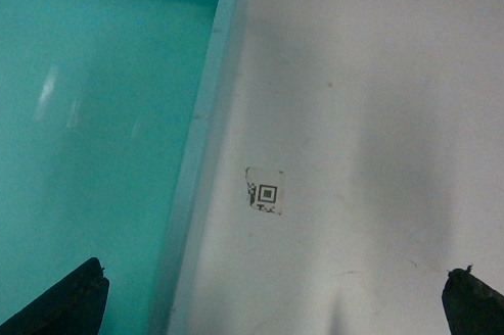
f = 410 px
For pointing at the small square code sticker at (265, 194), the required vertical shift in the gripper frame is down.
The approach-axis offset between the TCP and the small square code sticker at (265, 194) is 0.076 m.
